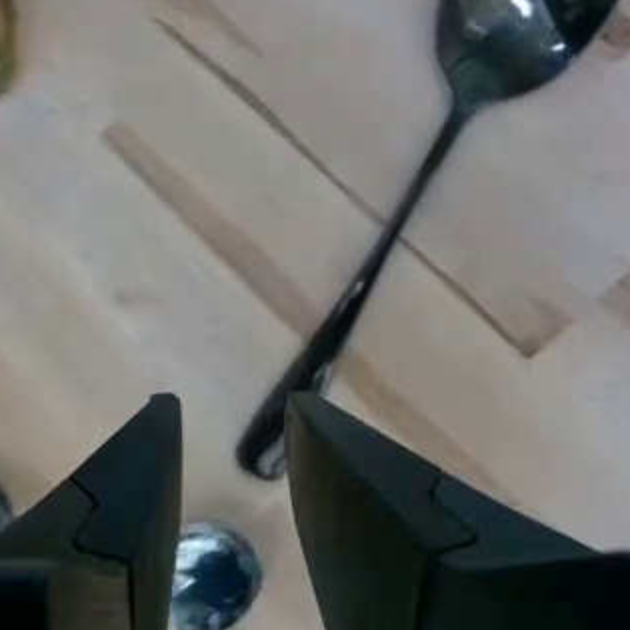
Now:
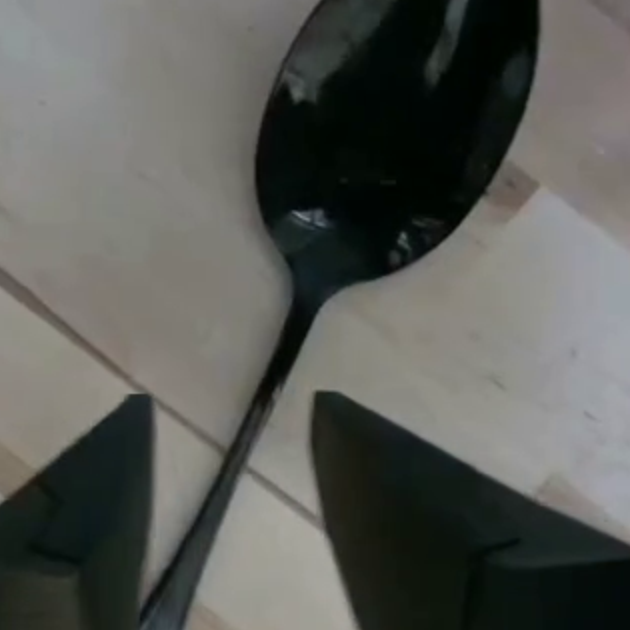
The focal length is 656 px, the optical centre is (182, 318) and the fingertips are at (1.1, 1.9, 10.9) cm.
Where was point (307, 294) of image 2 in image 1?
[460, 110]
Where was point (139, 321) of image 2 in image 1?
[338, 128]
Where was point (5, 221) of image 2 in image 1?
[255, 55]
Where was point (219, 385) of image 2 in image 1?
[389, 177]
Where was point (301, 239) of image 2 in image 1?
[461, 63]
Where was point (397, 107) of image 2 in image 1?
out of view
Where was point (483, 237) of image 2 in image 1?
[600, 70]
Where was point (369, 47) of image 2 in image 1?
out of view
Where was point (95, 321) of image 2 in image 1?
[307, 127]
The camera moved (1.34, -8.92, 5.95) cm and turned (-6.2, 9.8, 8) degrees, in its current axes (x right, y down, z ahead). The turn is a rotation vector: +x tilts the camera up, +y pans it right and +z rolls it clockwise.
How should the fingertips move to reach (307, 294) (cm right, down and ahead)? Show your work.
Match in image 1: (460, 110)
Lens distortion: small
Corrected for the turn = (460, 110) rotated by (6.2, -9.8, -8) degrees = (309, 13)
Parallax in y = 13 - 294 = -281 px
Pixels from centre = 13 - 318 = -305 px
Depth = (focal length · move down - pixels from centre · move ahead) / parallax = (656 · (-8.92) - (-305) · 5.95) / (-281) = (-5851.52 - (-1814.75)) / (-281) = -4036.77 / (-281) = 14.4 cm
Right of the camera = (x - centre x) · depth / focal length = (307 - 182) · 14.4 / 656 = 2.7 cm
Down from the camera = (y - centre y) · depth / focal length = (294 - 318) · 14.4 / 656 = -0.5 cm
Offset = (right, down, depth) - fingertips = (2.7, -0.5, 14.4) - (1.1, 1.9, 10.9) = (1.6, -2.4, 3.5) cm
Between the fingers? no
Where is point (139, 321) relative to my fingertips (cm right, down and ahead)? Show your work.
Match in image 1: (338, 128)
Lens distortion: small
Corrected for the turn = (338, 128) rotated by (6.2, -9.8, -8) degrees = (194, 41)
Parallax in y = 41 - 321 = -280 px
Pixels from centre = 41 - 318 = -277 px
Depth = (focal length · move down - pixels from centre · move ahead) / parallax = (656 · (-8.92) - (-277) · 5.95) / (-280) = (-5851.52 - (-1648.15)) / (-280) = -4203.37 / (-280) = 15.0 cm
Right of the camera = (x - centre x) · depth / focal length = (139 - 182) · 15.0 / 656 = -1.0 cm
Down from the camera = (y - centre y) · depth / focal length = (321 - 318) · 15.0 / 656 = 0.1 cm
Offset = (right, down, depth) - fingertips = (-1.0, 0.1, 15.0) - (1.1, 1.9, 10.9) = (-2.1, -1.8, 4.1) cm
Between the fingers? no
